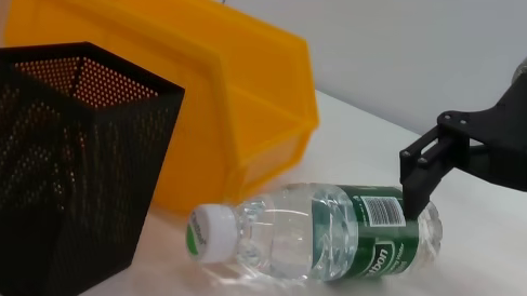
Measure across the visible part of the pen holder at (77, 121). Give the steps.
Actual size ≈ 13.2 cm
Opposite edges: (80, 43), (80, 292)
Apparent size = 292 - 43 = 249 px
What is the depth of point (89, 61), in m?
0.37
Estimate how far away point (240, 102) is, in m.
0.54
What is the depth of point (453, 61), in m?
0.82
